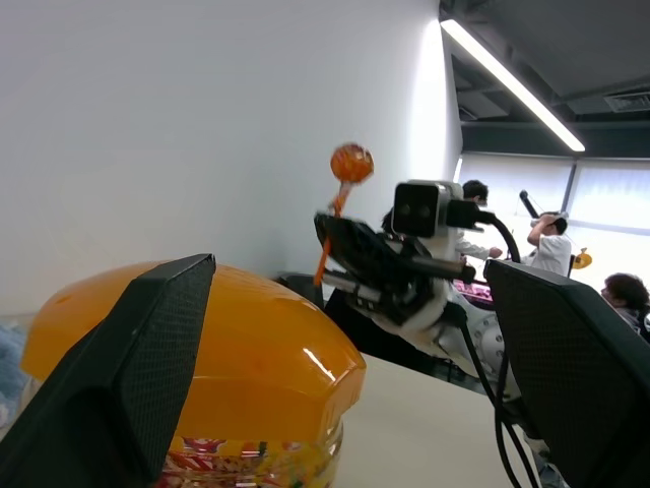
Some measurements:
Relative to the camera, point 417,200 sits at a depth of 12.4 inches.
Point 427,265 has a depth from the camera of 11.5 inches.
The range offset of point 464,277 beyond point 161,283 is 8.5 inches.
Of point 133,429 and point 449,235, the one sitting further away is point 449,235.
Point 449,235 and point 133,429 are 11.4 inches apart.
